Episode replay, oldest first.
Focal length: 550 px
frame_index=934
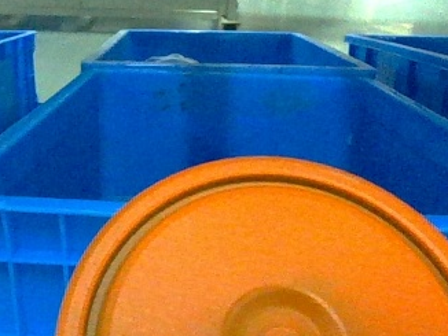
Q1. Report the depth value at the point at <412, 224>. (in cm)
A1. 6.8

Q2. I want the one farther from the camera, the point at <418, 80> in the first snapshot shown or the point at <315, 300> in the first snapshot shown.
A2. point at <418, 80> in the first snapshot shown

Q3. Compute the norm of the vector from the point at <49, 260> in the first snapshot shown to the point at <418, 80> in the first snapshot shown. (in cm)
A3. 68.2

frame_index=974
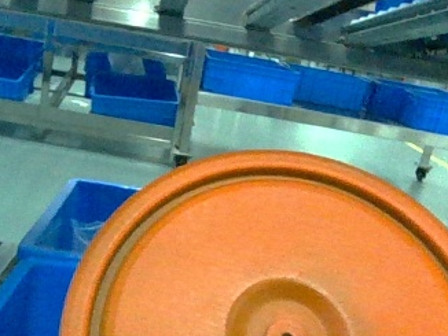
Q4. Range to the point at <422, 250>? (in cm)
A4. 6.7

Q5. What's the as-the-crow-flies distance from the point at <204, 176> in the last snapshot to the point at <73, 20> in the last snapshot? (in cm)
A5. 87.0

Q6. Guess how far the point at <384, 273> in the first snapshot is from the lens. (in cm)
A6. 6.6

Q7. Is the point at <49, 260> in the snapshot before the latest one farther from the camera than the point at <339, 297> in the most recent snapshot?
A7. Yep.

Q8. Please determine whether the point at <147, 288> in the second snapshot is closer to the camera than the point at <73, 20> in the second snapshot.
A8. Yep.

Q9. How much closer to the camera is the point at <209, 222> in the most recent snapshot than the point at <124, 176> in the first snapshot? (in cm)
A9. 58.4

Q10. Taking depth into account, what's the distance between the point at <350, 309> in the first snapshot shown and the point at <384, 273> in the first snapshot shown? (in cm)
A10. 0.6

